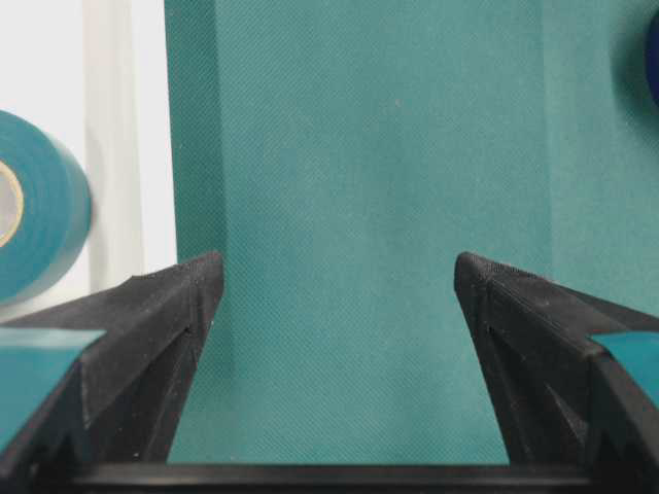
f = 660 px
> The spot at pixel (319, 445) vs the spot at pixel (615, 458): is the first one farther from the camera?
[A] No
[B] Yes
[B] Yes
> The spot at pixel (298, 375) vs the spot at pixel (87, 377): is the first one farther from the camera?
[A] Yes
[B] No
[A] Yes
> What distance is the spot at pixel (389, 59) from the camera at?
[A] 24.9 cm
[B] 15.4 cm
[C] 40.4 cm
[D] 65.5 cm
[A] 24.9 cm
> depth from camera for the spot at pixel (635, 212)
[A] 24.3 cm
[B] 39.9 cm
[A] 24.3 cm
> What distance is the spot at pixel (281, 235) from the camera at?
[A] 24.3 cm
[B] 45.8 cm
[A] 24.3 cm
